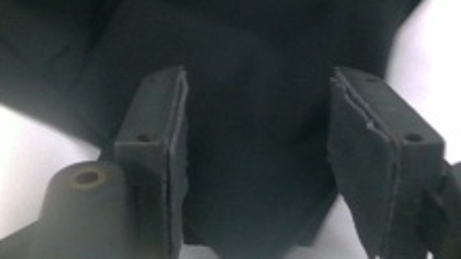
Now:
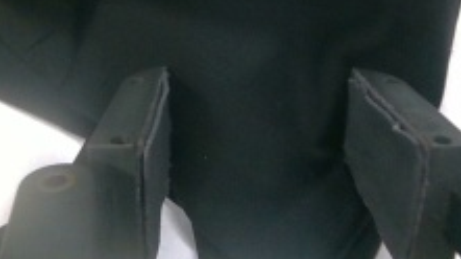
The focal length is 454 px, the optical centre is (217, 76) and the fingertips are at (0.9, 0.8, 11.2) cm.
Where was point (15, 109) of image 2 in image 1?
[22, 116]
